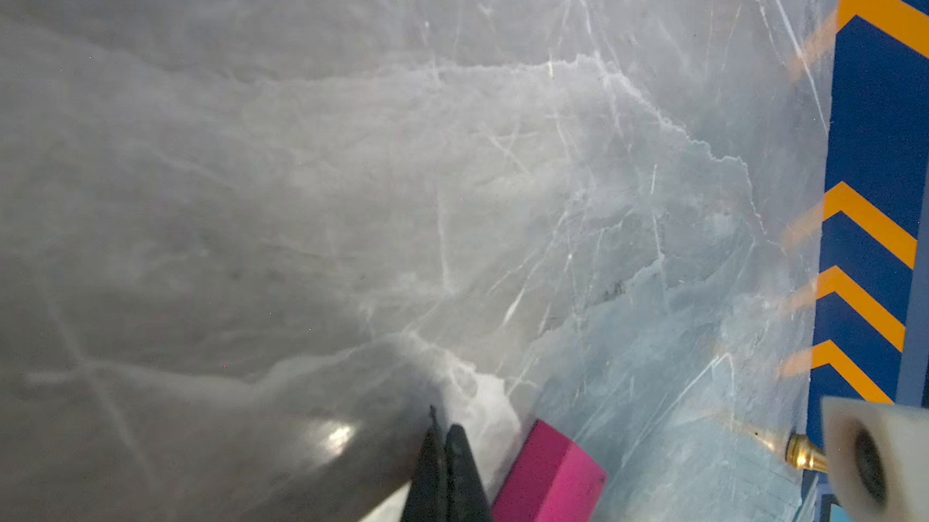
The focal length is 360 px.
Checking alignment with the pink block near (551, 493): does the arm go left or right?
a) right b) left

a) right

